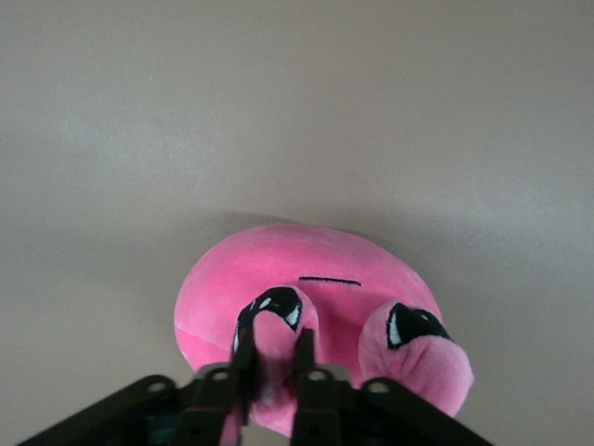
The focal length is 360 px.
1. is the spot at pixel (213, 234) closer than 20 centimetres to the camera
Write 1 for yes and 0 for no.
0
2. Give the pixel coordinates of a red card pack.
Not in this picture.
3. toy visible? Write 1 for yes and 0 for no.
1
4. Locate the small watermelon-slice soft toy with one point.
Not visible.
5. Looking at this photo, what's the depth of the spot at pixel (341, 212)? Roughly is fine. Don't use digits.
Thirty-two centimetres.
